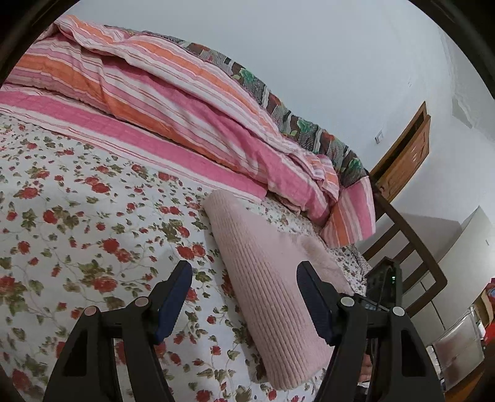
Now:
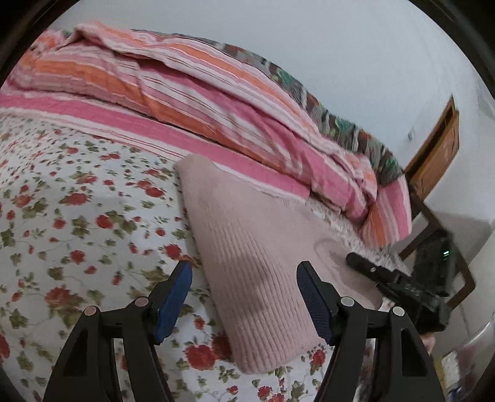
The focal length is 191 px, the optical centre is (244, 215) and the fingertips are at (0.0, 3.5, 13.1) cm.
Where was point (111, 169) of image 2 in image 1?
[63, 165]
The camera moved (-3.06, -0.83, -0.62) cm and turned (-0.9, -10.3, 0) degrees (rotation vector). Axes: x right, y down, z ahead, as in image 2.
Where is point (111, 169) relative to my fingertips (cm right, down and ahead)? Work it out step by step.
In image 1: (63, 165)
Lens distortion: too large to triangulate
Depth ≈ 20.7 cm
Right of the camera ≈ -18.1 cm
Down from the camera ≈ -6.2 cm
Offset = (right, down, depth) - fingertips = (-18.1, -6.2, 20.7) - (0.0, 3.5, 13.1) = (-18.1, -9.7, 7.6) cm
If I closed now, would that point be between the fingertips? no
